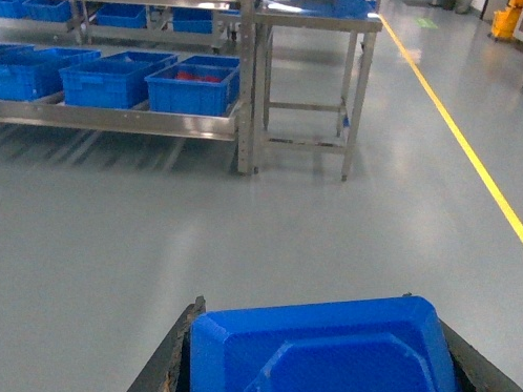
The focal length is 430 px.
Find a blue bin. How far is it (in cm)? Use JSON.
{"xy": [173, 95], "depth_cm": 188.1}
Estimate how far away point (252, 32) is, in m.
1.800
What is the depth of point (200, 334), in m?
0.073
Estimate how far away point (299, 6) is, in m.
1.987
